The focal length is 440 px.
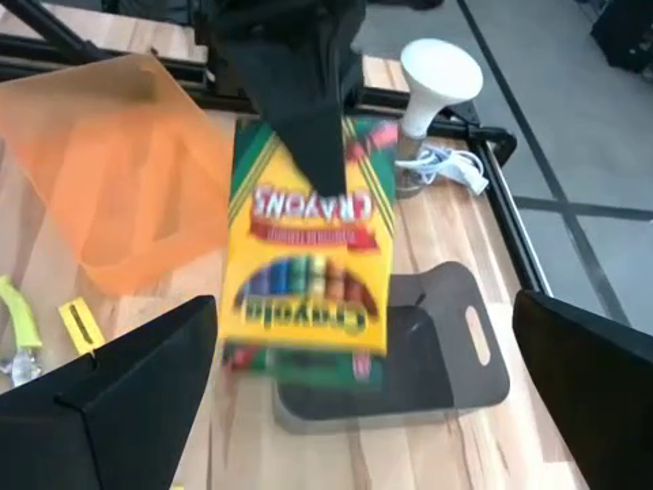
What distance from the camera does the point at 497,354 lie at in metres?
0.387

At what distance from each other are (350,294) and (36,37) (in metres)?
0.631

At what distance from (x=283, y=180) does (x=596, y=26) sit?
149.06 inches

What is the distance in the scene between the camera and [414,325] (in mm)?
472

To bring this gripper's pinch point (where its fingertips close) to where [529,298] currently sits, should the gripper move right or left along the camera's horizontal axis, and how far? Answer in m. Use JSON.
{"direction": "right", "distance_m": 0.034}

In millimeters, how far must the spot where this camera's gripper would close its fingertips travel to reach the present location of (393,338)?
363

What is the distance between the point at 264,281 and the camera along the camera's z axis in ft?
0.606

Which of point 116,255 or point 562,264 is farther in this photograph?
point 562,264

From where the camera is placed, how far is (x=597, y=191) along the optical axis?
2.118m

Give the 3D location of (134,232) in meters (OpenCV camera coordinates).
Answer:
(-0.199, -0.013, 0.461)

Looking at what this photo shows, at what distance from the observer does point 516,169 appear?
6.759 ft

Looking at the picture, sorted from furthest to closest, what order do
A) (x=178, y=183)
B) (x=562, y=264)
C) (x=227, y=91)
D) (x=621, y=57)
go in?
1. (x=621, y=57)
2. (x=562, y=264)
3. (x=227, y=91)
4. (x=178, y=183)

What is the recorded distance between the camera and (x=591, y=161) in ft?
7.363

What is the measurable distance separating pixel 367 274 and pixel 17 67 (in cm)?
57.2

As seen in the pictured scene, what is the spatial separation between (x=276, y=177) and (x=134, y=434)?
5.17 inches

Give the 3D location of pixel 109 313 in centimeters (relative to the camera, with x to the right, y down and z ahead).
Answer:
(-19.8, 6.3, 40.8)

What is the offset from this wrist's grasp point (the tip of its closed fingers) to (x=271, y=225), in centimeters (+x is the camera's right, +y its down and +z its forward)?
(-3.5, -2.6, 7.7)

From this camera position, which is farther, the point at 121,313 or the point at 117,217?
the point at 117,217

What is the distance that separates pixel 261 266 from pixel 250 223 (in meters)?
0.018

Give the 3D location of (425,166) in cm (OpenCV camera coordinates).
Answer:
(12.5, -10.0, 56.2)

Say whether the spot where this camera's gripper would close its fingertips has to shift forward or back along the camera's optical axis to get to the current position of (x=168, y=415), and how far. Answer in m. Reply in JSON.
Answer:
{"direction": "back", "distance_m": 0.028}

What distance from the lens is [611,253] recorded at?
1.889m

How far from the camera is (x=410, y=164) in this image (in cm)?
55.4

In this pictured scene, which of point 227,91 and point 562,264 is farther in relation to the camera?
point 562,264

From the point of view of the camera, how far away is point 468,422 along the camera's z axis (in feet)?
1.399

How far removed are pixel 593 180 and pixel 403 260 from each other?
2.079 metres

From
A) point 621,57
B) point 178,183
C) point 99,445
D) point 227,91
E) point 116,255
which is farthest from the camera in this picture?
point 621,57
